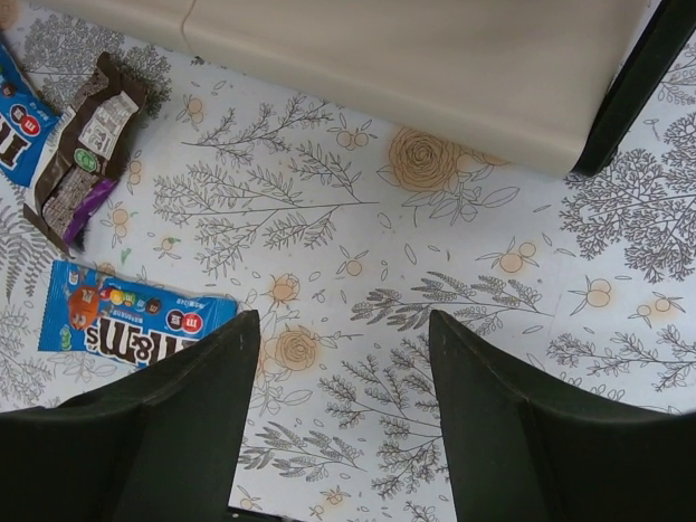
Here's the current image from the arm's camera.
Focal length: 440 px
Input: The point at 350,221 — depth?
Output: Approximately 10.4 inches.
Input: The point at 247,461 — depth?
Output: Approximately 11.4 inches.
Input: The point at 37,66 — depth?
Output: Approximately 12.5 inches.
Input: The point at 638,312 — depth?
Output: Approximately 8.9 inches.
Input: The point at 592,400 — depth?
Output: Approximately 3.0 inches.
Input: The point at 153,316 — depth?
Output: Approximately 11.2 inches.
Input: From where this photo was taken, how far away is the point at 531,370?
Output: Approximately 3.7 inches.
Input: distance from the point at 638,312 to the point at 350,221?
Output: Approximately 6.4 inches.
